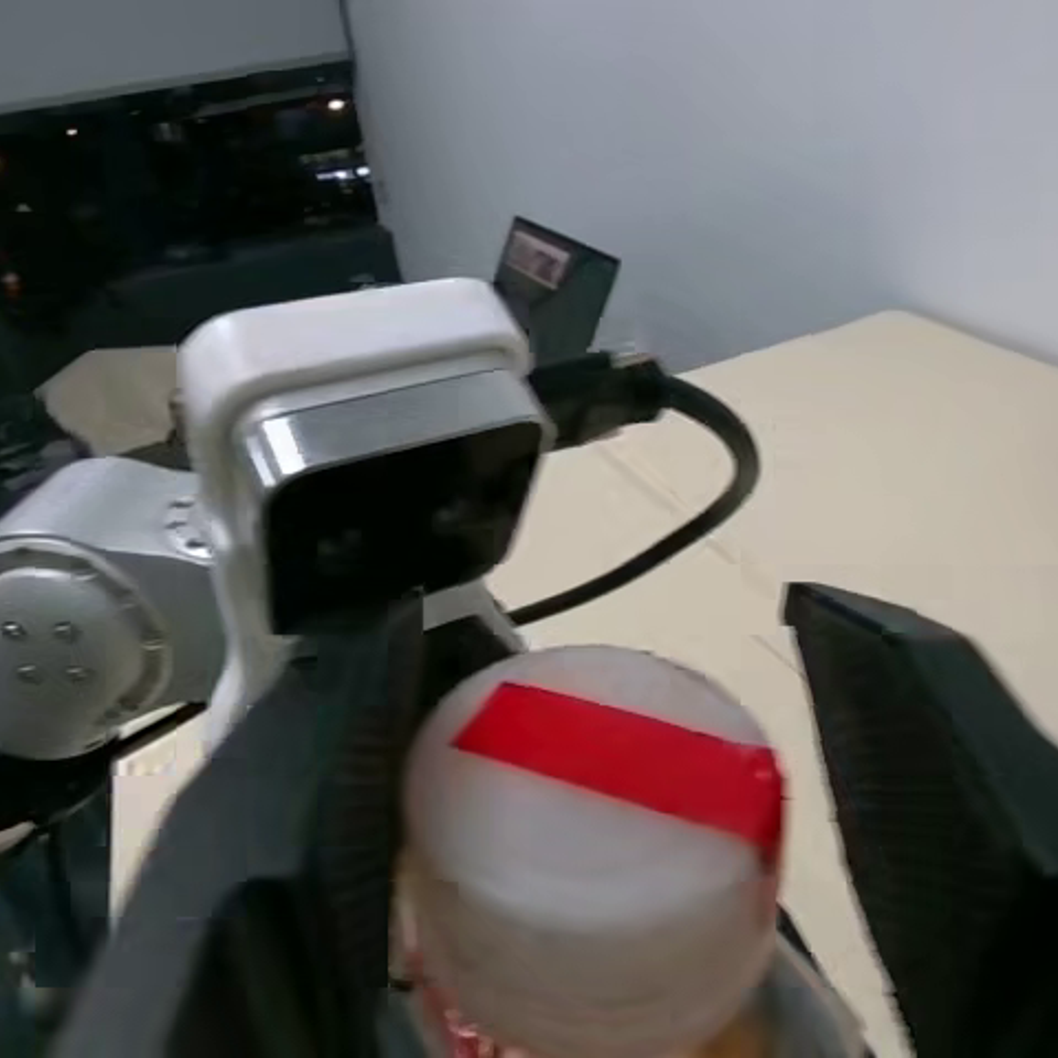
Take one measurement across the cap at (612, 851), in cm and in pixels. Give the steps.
Actual size ≈ 3.7 cm
Endpoints: (406, 851), (781, 851)
Apparent size = 781 - 406 = 375 px
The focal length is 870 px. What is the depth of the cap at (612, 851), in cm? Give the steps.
Distance from the camera = focal length · actual size / apparent size = 870 · 3.7 / 375 = 8.6 cm
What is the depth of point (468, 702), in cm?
9.7
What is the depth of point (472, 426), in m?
0.111
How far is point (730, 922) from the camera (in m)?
0.082
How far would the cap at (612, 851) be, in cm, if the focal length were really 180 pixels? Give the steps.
Distance from the camera = focal length · actual size / apparent size = 180 · 3.7 / 375 = 1.8 cm
